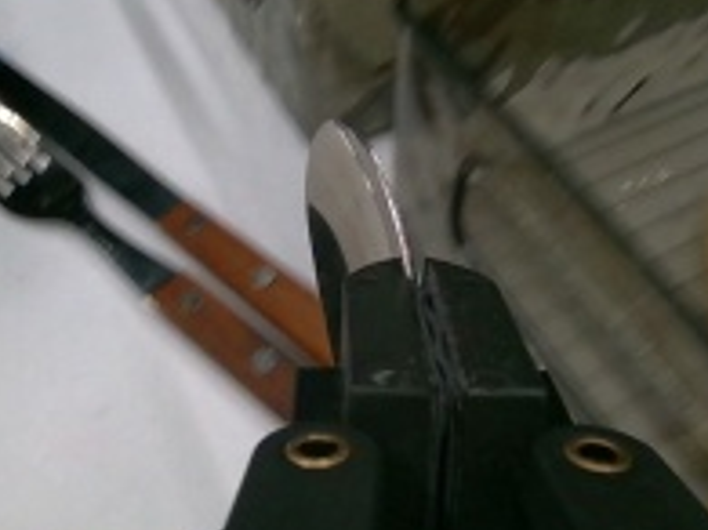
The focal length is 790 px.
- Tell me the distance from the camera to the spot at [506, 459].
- About 7.6 cm
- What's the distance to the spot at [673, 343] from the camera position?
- About 14.7 cm
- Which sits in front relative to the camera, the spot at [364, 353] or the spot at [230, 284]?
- The spot at [364, 353]
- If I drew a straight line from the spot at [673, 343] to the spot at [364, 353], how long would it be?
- About 8.6 cm
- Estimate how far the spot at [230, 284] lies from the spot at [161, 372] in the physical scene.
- About 2.8 cm
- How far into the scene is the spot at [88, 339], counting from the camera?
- About 20.6 cm
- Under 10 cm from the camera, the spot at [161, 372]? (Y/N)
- N
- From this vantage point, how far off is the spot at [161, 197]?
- About 22.7 cm
